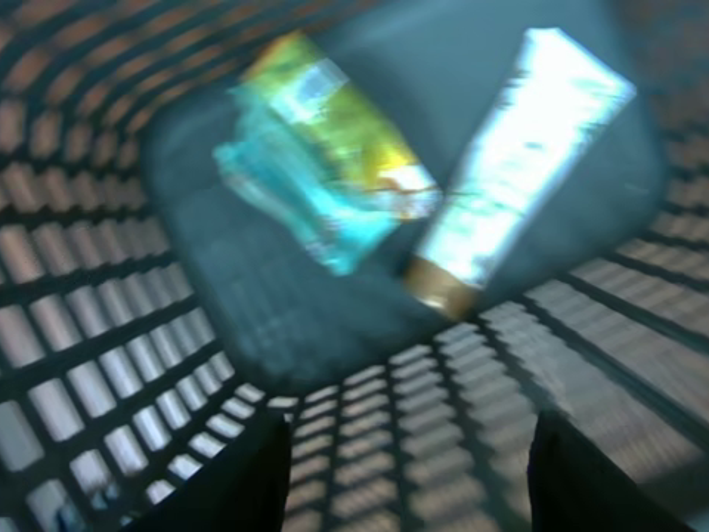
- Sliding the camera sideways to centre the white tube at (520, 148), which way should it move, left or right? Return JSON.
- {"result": "right"}
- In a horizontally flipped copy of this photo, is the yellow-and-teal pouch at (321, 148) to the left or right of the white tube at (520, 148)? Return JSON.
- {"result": "right"}
